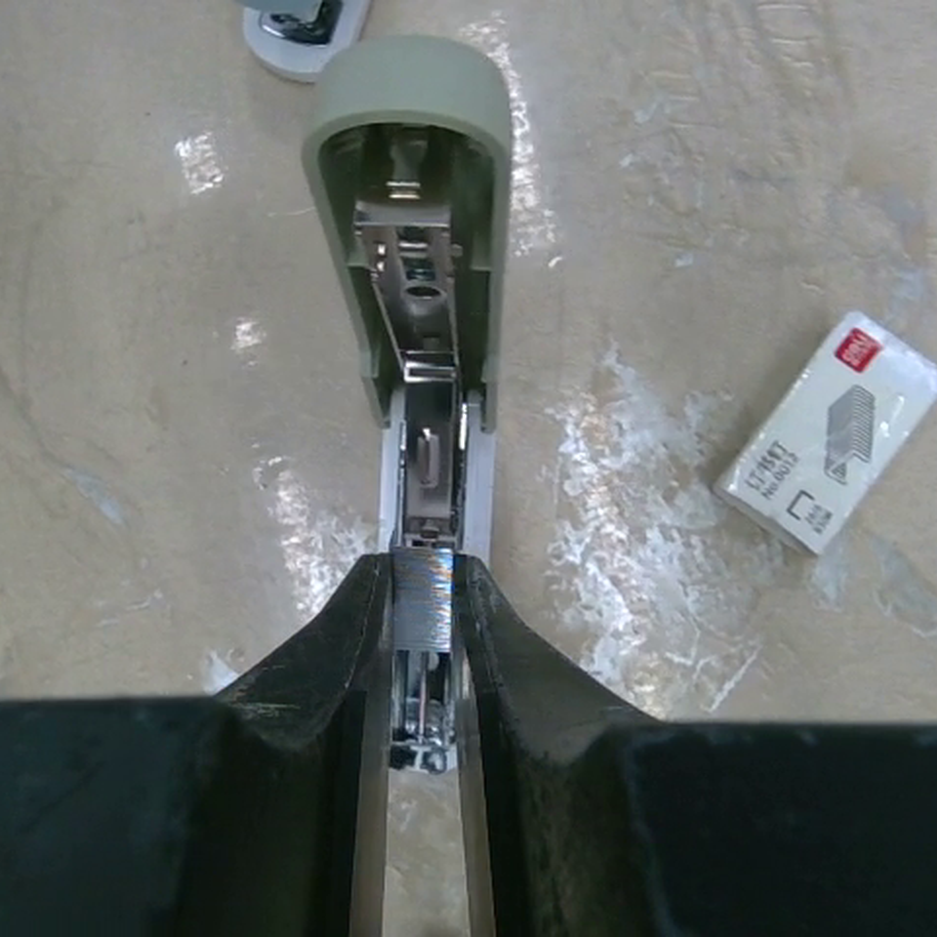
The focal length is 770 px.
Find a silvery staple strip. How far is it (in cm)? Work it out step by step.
Pixel: (426, 610)
Edge pixels: (422, 549), (422, 651)
Apparent size = 651 - 549 = 102 px
True size ≈ 2.2 cm
Depth = focal length * true size / apparent size = 770 * 2.2 / 102 = 16.6 cm
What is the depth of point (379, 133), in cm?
10.2
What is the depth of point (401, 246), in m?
0.115
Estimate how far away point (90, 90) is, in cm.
21.1
